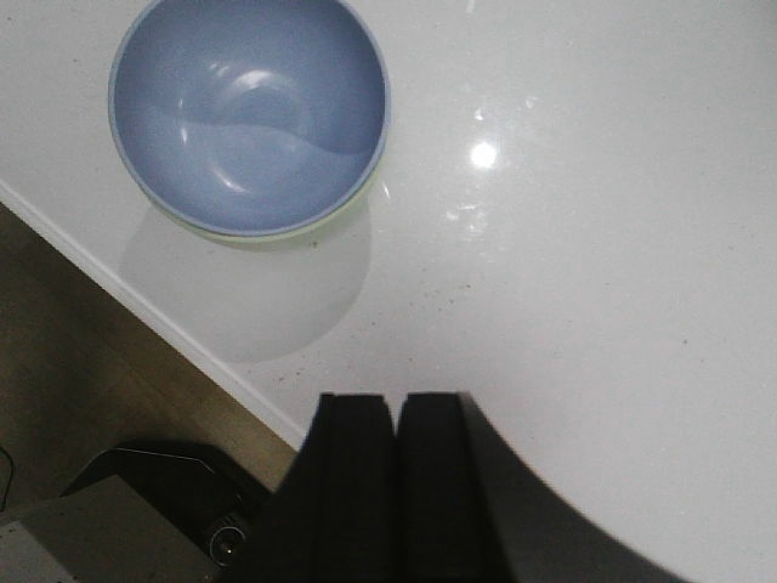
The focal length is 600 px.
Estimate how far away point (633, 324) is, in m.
0.330
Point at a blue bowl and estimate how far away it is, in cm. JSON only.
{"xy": [249, 112], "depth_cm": 34.8}
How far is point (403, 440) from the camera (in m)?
0.098
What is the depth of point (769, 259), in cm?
34.3
